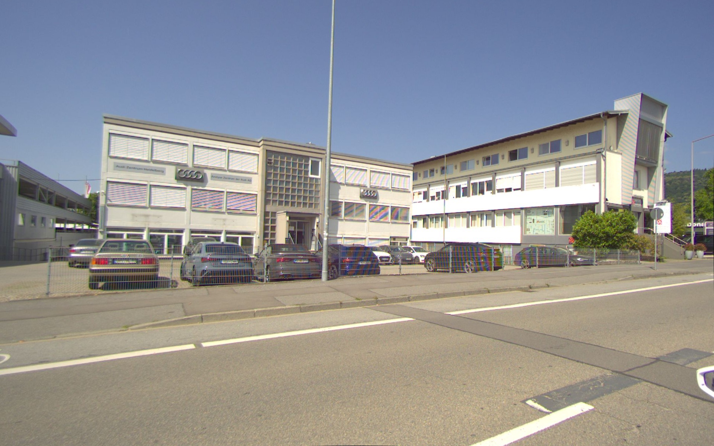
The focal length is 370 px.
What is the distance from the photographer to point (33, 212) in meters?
39.7

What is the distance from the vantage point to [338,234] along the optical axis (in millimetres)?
32272

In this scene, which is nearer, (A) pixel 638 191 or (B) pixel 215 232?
(B) pixel 215 232

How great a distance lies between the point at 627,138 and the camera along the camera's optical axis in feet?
99.2

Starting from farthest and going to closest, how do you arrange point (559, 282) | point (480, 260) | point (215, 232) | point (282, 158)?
1. point (282, 158)
2. point (215, 232)
3. point (480, 260)
4. point (559, 282)

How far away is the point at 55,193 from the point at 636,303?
68821 millimetres

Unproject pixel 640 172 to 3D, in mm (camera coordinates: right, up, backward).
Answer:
(25607, 4659, -33338)

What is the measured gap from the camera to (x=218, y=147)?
89.6 feet

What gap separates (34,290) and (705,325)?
14.5 metres

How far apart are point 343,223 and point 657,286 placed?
2356 cm

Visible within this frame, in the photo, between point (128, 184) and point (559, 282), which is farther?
point (128, 184)

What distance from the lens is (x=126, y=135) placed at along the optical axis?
24.4 metres

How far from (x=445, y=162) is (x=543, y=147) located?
13.2m

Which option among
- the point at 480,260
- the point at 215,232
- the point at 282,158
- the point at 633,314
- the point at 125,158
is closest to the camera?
the point at 633,314

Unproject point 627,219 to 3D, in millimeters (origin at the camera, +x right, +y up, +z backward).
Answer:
(19449, 461, -26597)

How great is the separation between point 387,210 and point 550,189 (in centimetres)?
1474

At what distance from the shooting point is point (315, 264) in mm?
12192

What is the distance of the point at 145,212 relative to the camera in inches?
978

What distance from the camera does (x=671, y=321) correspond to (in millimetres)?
6557

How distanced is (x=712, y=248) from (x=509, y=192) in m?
16.6

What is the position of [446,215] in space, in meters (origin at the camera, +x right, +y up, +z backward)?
(10.49, 1.19, -44.42)

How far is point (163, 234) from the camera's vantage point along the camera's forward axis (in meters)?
25.4

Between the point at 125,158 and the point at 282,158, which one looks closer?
the point at 125,158
